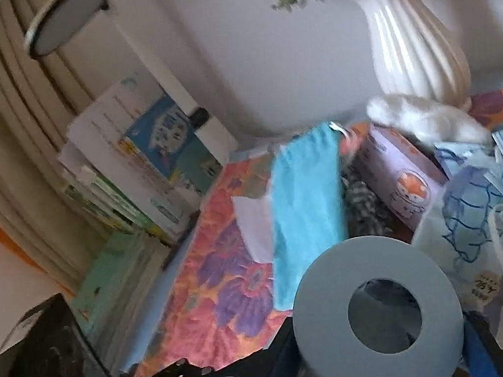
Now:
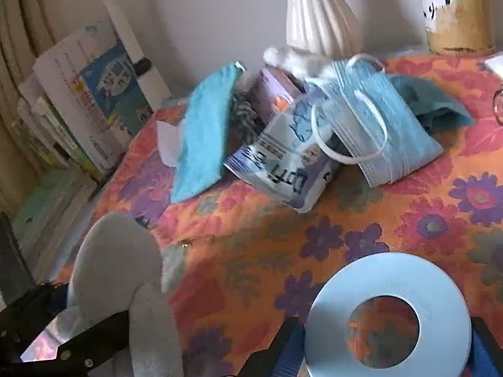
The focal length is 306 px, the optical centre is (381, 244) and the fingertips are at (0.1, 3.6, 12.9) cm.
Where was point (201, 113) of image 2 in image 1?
[296, 197]
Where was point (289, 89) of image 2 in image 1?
[417, 162]
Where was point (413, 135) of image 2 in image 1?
out of view
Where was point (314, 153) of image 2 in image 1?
[492, 284]
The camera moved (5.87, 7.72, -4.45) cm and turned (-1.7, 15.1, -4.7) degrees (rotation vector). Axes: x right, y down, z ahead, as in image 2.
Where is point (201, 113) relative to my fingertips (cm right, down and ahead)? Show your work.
Match in image 1: (296, 197)
Lens distortion: too large to triangulate
Depth ≈ 23.2 cm
Right of the camera ≈ -16.9 cm
Down from the camera ≈ -12.3 cm
Offset = (right, down, depth) - fingertips = (-16.9, -12.3, 23.2) - (0.1, 3.6, 12.9) = (-17.0, -15.9, 10.3) cm
Between the fingers? no
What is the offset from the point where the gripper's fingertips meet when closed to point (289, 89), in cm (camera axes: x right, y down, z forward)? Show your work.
Match in image 1: (417, 162)
Lens distortion: too large to triangulate
Depth ≈ 23.7 cm
Right of the camera ≈ -8.2 cm
Down from the camera ≈ -13.7 cm
Offset = (right, down, depth) - fingertips = (-8.2, -13.7, 23.7) - (0.1, 3.6, 12.9) = (-8.3, -17.3, 10.8) cm
Between the fingers? no
